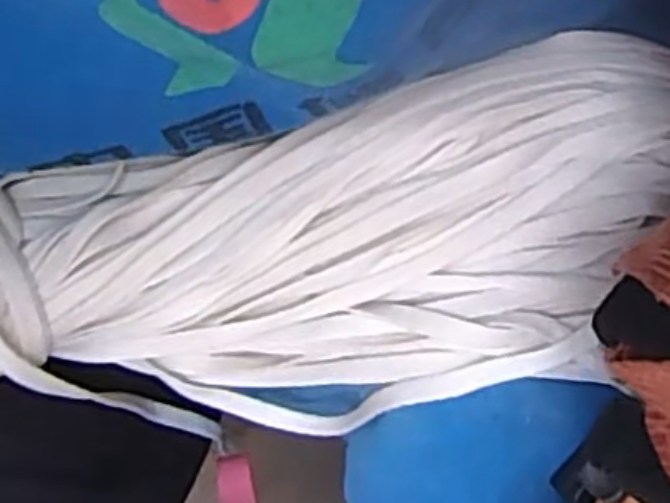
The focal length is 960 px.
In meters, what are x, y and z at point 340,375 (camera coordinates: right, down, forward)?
(0.002, 0.045, 0.353)

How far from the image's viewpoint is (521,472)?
12.89 inches

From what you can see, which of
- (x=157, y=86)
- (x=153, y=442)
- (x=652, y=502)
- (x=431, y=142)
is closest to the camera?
(x=652, y=502)

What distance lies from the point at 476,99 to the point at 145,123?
11.0 centimetres

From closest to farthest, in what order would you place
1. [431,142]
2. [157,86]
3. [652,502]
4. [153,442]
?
[652,502], [157,86], [431,142], [153,442]

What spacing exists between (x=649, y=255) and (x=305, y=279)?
0.397 ft

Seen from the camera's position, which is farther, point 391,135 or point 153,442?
point 153,442

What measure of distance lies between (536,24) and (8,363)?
0.212 m

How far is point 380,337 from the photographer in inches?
12.97

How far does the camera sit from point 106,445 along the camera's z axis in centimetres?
37.2

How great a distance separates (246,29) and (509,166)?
0.370ft

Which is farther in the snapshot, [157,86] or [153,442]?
[153,442]

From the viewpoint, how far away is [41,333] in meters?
0.329

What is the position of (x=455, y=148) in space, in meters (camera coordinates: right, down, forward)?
(0.040, -0.034, 0.317)

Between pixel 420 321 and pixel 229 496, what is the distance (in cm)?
14.2

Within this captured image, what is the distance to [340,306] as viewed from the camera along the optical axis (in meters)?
0.330

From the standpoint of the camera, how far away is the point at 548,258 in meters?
0.324

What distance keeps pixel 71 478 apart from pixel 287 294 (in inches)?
4.36

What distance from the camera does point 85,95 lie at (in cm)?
26.9

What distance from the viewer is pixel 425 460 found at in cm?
33.3

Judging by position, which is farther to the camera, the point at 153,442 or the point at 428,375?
the point at 153,442

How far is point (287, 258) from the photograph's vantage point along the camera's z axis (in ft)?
1.073

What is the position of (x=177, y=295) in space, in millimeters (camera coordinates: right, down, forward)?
(-54, 15, 335)
